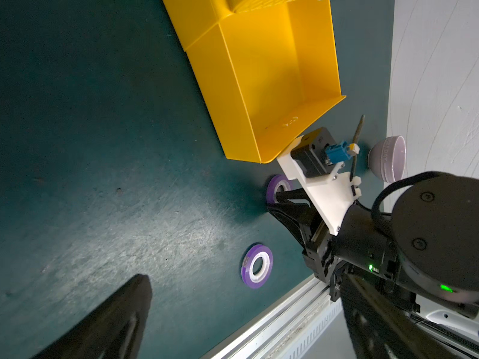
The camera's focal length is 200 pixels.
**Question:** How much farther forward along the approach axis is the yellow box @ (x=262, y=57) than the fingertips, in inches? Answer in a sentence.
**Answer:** To be level with the yellow box @ (x=262, y=57), the gripper must still advance 8.8 inches.

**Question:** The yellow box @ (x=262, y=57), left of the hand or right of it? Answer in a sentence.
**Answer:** Horizontally, the yellow box @ (x=262, y=57) is offset from the gripper to the right.

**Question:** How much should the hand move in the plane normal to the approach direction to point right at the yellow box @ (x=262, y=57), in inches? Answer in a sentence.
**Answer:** The alignment correction needed for the yellow box @ (x=262, y=57) in the gripper's own frame is 0.7 inches to the right and 3.8 inches up.

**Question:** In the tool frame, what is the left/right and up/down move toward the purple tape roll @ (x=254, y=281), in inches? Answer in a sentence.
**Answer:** The sideways and vertical offset from the gripper's axis to the purple tape roll @ (x=254, y=281) is 0.3 inches to the right and 6.1 inches down.

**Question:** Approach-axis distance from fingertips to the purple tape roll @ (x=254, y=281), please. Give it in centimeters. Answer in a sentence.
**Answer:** To be level with the purple tape roll @ (x=254, y=281), the gripper must still advance 11.9 centimeters.

